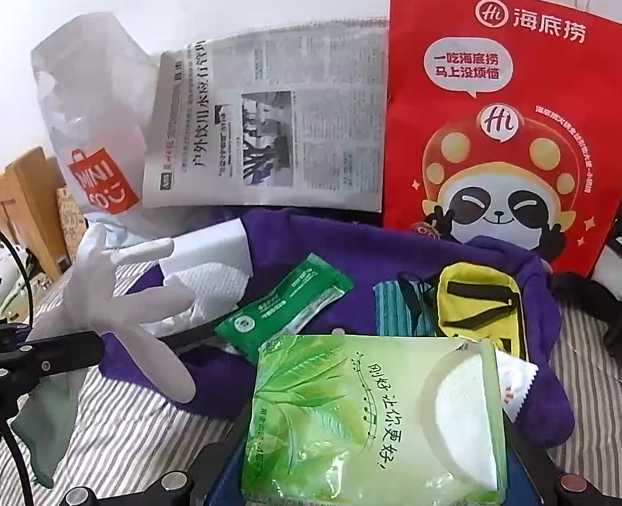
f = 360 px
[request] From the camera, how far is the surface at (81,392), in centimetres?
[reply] ~27.4 centimetres.
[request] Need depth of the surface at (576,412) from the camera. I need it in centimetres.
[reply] ~19.5 centimetres.
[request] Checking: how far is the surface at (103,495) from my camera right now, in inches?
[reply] ~7.5 inches.
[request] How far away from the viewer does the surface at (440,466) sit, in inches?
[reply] ~2.9 inches.
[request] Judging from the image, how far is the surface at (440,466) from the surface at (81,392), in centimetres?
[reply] ~33.1 centimetres.
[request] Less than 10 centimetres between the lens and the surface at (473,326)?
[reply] No.
